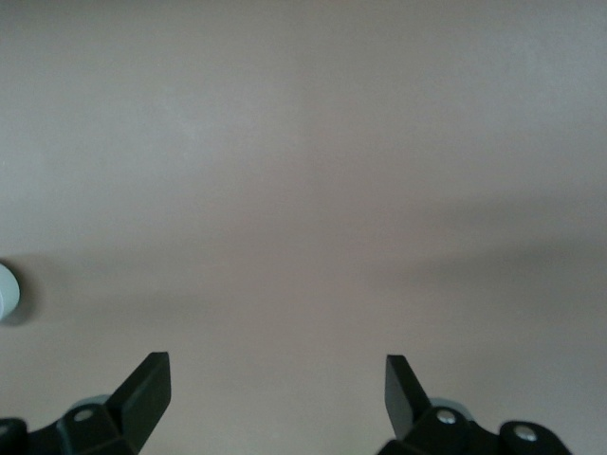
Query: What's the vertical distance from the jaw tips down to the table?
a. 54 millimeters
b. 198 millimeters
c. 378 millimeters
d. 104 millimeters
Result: c
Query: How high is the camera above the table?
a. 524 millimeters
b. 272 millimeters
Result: a
